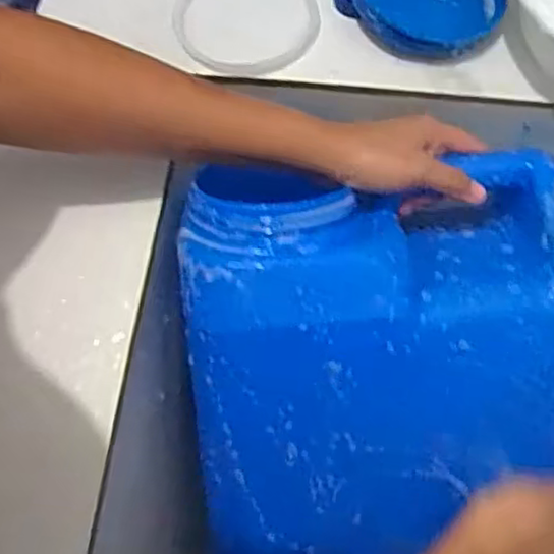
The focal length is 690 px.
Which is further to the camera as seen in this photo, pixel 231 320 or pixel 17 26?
pixel 231 320

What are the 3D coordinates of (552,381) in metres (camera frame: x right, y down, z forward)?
(0.188, 0.070, 0.457)

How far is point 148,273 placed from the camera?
18.56 inches

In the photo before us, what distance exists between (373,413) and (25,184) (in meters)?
0.28

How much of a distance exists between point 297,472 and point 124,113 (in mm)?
262

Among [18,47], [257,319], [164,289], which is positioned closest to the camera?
[18,47]

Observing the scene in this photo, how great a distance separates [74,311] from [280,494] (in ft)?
0.61

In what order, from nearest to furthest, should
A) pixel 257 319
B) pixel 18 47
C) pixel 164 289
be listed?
pixel 18 47
pixel 257 319
pixel 164 289

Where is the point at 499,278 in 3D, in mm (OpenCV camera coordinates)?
(153, 1, 458)

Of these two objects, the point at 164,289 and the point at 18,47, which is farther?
the point at 164,289

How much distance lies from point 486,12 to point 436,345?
0.28m

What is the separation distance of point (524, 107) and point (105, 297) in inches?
13.51

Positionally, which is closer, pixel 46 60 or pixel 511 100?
pixel 46 60

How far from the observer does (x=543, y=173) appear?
468 millimetres

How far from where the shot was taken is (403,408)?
1.512ft

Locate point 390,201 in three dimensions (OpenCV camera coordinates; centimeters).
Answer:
(8.1, -5.5, 48.0)

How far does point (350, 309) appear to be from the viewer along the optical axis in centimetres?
43.4

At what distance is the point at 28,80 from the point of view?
379 millimetres

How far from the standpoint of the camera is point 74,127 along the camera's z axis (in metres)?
0.41

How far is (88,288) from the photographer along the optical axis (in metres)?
0.47

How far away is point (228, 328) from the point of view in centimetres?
43.9

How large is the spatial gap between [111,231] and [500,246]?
0.27 m

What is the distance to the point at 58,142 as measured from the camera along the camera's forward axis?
415mm
